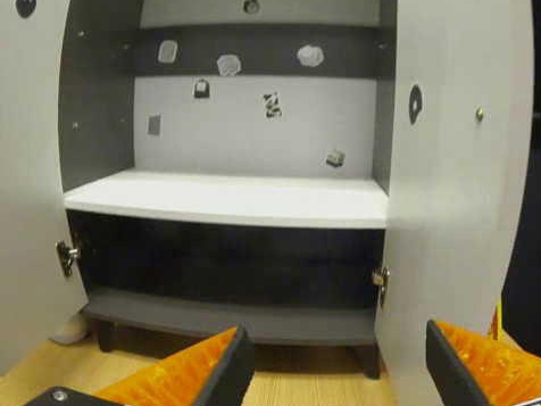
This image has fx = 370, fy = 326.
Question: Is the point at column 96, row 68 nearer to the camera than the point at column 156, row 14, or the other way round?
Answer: the point at column 96, row 68

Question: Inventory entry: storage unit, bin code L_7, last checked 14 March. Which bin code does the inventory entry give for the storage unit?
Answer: The storage unit's bin code is L_7.

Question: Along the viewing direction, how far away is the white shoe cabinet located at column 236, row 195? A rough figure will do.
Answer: 60cm

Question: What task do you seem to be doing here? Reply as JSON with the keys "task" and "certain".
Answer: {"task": "opening or closing a cabinet, or reaching into it", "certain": false}

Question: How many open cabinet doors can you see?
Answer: Two

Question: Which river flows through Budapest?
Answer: The Danube

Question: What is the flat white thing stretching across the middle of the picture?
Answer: It is a white shelf.

